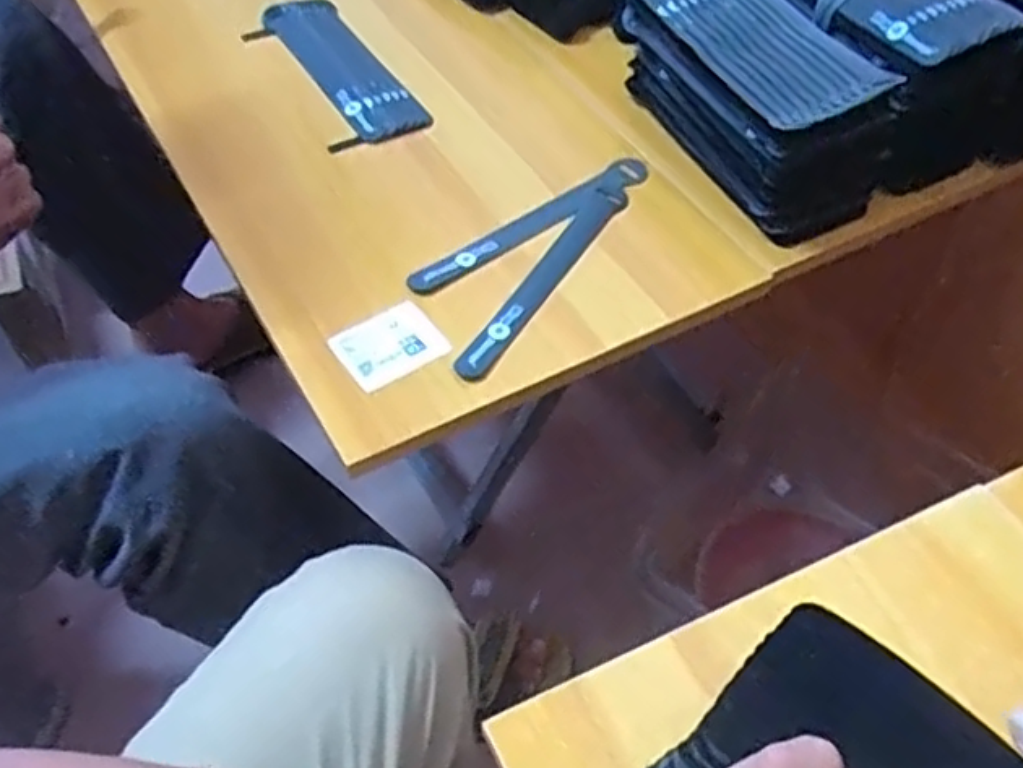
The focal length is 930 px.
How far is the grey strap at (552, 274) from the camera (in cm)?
60.1
